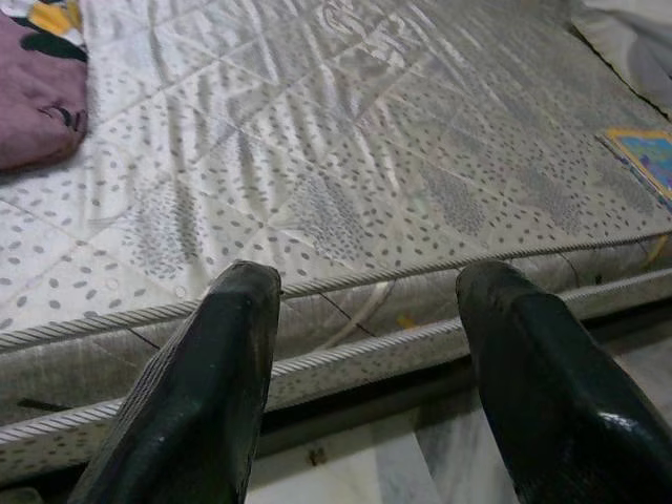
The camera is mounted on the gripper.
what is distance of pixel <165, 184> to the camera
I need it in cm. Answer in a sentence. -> Looking through the camera, pixel <165, 184> is about 37.8 centimeters away.
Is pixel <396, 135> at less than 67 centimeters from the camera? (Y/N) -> Y.
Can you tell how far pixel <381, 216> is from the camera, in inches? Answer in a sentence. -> Pixel <381, 216> appears at a camera distance of 16.7 inches.
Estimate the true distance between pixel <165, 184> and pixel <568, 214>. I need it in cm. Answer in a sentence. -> Measured point to point, pixel <165, 184> and pixel <568, 214> are 45.3 centimeters apart.
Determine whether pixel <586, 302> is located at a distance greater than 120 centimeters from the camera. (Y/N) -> N.
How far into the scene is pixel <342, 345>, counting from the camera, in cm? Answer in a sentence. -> The distance from the camera to pixel <342, 345> is 38.6 centimeters.
